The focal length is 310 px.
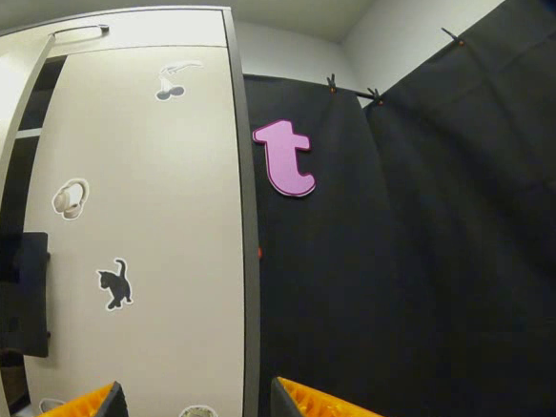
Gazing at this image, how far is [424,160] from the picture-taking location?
90.3cm

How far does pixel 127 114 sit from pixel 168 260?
0.215 metres

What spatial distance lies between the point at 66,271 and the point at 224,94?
1.051ft

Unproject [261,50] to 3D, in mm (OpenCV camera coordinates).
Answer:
(-27, -1191, 1782)

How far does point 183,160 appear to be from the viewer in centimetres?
33.5

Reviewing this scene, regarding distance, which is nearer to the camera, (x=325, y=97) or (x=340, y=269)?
(x=340, y=269)

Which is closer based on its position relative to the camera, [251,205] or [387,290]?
[251,205]

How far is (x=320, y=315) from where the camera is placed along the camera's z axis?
2.749ft

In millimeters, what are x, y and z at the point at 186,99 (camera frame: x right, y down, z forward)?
(-110, -165, 365)

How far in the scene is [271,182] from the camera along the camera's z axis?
942 mm

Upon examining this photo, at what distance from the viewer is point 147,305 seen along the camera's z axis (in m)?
0.273

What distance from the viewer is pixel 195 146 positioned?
346 mm

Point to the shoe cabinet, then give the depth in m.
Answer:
(115, 271), 0.272 m

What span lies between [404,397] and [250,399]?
727mm

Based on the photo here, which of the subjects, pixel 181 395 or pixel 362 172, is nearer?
pixel 181 395

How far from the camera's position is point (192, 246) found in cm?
30.9

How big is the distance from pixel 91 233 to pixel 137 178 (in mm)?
86

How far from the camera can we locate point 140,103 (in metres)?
0.344
